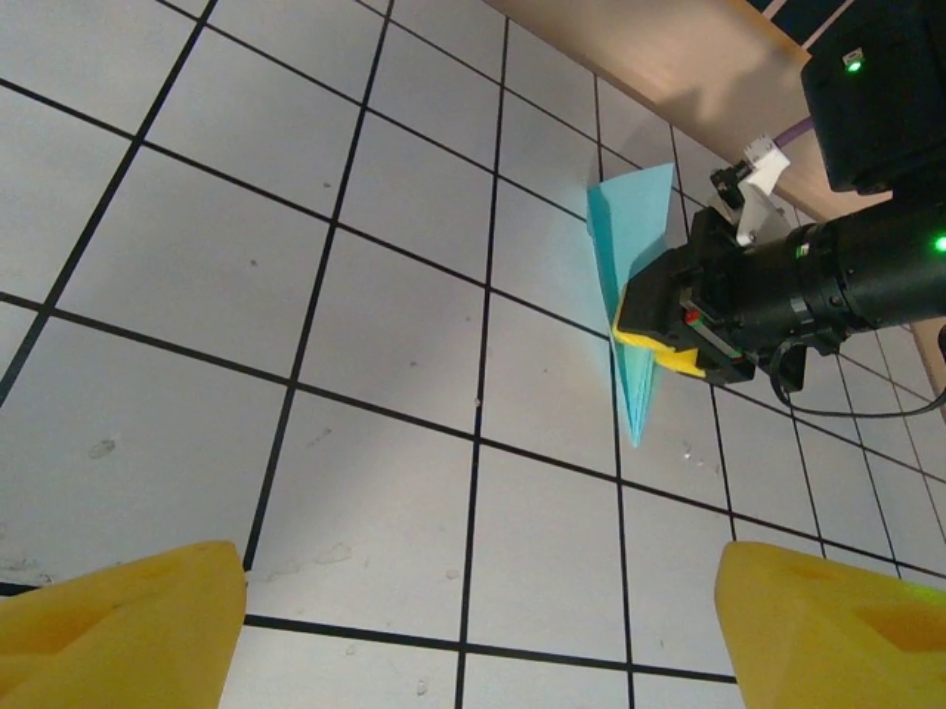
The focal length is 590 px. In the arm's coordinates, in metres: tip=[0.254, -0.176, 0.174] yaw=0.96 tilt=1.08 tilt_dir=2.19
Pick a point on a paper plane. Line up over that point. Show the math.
Paper plane: pixel (624, 251)
Where the gripper would land: (237, 633)
Offset right in the image ≈ 0.207 m
Offset up in the image ≈ 0.251 m
Image right, in the arm's axes = (cos(yaw), sin(yaw)) = (cos(0.96), sin(0.96)) = (0.574, 0.819)
Image up, in the arm's axes = (-sin(yaw), cos(yaw)) = (-0.819, 0.574)
Move = offset right * image right + offset up * image up = 0.207 * (0.574, 0.819) + 0.251 * (-0.819, 0.574) = (-0.087, 0.314) m
Target = tip + move = (0.254, -0.176) + (-0.087, 0.314) = (0.167, 0.138) m
Length of the move = sqrt((-0.087)^2 + 0.314^2) = 0.326 m
Already lined up (within 0.02 m)? 0.326 >= 0.02, so no
